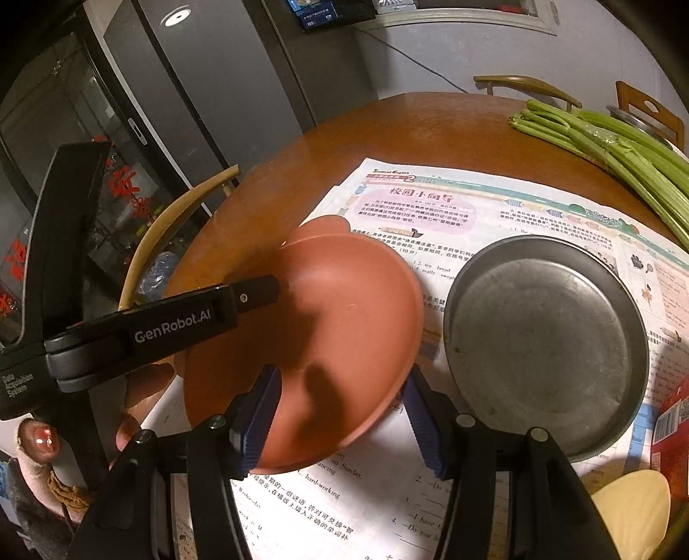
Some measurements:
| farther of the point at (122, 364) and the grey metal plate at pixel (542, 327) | the grey metal plate at pixel (542, 327) |
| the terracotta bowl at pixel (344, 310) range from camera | 6.1 in |
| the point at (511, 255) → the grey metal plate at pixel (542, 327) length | 2.0 in |
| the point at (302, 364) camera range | 5.8 in |
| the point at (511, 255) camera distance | 5.8 in |
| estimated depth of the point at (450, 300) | 5.2 in |
